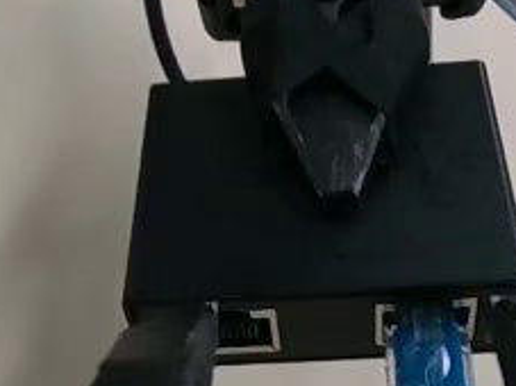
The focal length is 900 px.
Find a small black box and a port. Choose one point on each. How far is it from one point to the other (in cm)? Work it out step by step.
Small black box: pixel (235, 235), depth ≈ 11.7 cm
Port: pixel (244, 328), depth ≈ 12.3 cm
Offset across the image ≈ 1.3 cm
Depth offset = 12.3 - 11.7 = 0.6 cm
Distance = √(offset across the image² + depth offset²) = √(1.3² + 0.6²) = 1.4 cm
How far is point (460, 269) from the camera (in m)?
0.117
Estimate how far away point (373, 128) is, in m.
0.122
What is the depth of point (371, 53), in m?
0.131
